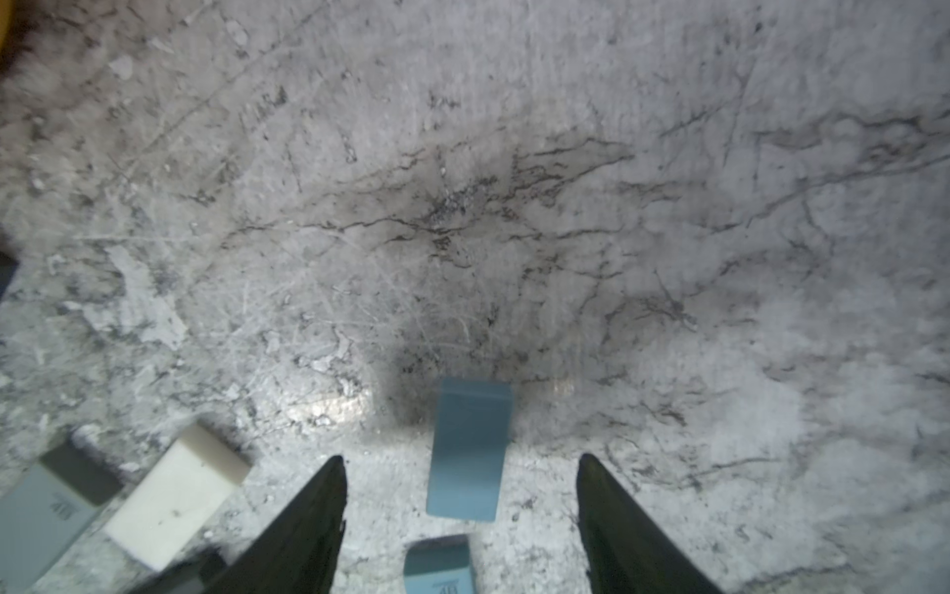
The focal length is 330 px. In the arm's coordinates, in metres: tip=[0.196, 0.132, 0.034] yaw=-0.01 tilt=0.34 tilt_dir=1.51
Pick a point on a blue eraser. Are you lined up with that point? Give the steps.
Blue eraser: at (468, 447)
Where the gripper would land: (464, 445)
Error right in the image ≈ 0.001 m
Error up in the image ≈ -0.001 m
Image right, in the arm's axes = (cos(yaw), sin(yaw)) = (cos(-0.01), sin(-0.01)) = (1.000, -0.010)
Image up, in the arm's axes = (-sin(yaw), cos(yaw)) = (0.010, 1.000)
Move = error right · image right + error up · image up = 0.001 · (1.000, -0.010) + (-0.001) · (0.010, 1.000) = (0.001, -0.001) m
New position = tip + move = (0.196, 0.132) + (0.001, -0.001) = (0.197, 0.131) m
Distance to move = √(0.001² + (-0.001)²) = 0.001 m
Lined up (within 0.02 m)? 0.001 < 0.02, so yes
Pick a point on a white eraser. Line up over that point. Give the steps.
White eraser: at (177, 493)
Where the gripper would land: (464, 445)
Error right in the image ≈ -0.098 m
Error up in the image ≈ -0.017 m
Image right, in the arm's axes = (cos(yaw), sin(yaw)) = (cos(-0.01), sin(-0.01)) = (1.000, -0.010)
Image up, in the arm's axes = (-sin(yaw), cos(yaw)) = (0.010, 1.000)
Move = error right · image right + error up · image up = -0.098 · (1.000, -0.010) + (-0.017) · (0.010, 1.000) = (-0.098, -0.016) m
New position = tip + move = (0.196, 0.132) + (-0.098, -0.016) = (0.098, 0.116) m
Distance to move = √((-0.098)² + (-0.016)²) = 0.099 m
Lined up to begin with (within 0.02 m)? 0.099 ≥ 0.02, so no
